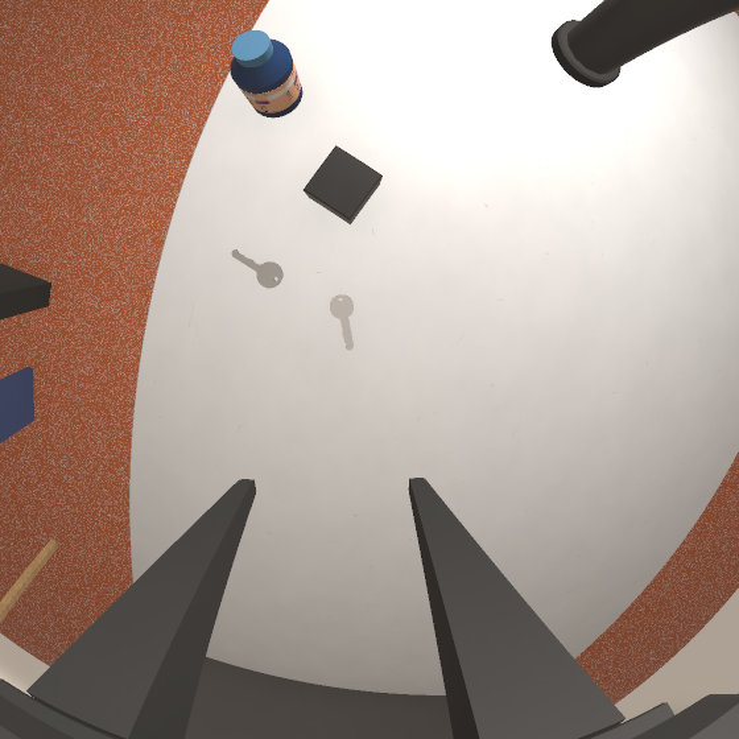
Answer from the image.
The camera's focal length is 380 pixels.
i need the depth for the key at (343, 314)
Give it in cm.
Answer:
37 cm
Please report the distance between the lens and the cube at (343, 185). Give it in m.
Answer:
0.29 m
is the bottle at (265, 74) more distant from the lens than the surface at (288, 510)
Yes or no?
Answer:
No
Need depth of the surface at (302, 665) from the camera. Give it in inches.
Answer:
22 in
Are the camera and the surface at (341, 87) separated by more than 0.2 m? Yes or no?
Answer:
Yes
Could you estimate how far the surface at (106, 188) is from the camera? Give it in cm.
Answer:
93 cm
